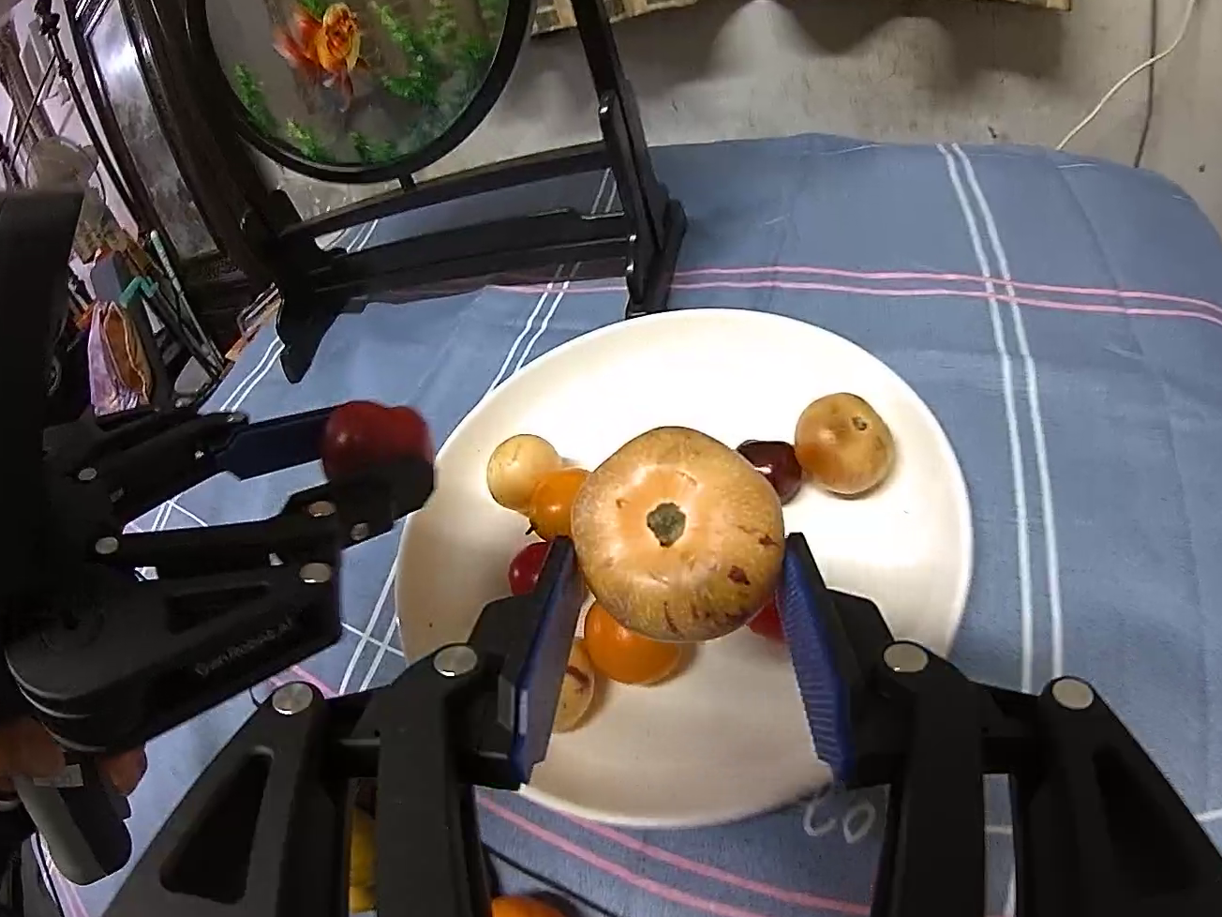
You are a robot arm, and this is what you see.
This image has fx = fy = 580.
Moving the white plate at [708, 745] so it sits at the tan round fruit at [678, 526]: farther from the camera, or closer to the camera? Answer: closer
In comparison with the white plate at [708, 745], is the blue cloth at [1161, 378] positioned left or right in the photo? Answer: right
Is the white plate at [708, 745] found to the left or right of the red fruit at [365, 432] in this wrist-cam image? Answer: right
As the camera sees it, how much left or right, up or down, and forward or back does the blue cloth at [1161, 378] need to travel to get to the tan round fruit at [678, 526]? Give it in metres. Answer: left by 0.264 meters, down by 0.038 meters, back by 0.126 meters
